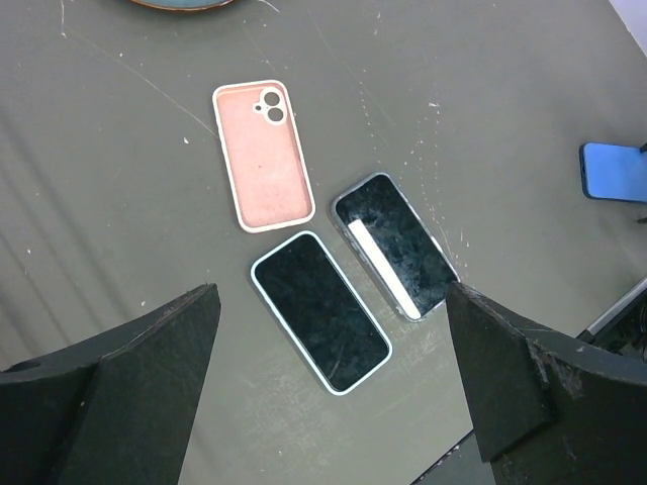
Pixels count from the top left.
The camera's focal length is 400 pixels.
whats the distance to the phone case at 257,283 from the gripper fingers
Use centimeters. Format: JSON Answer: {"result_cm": 23.2}
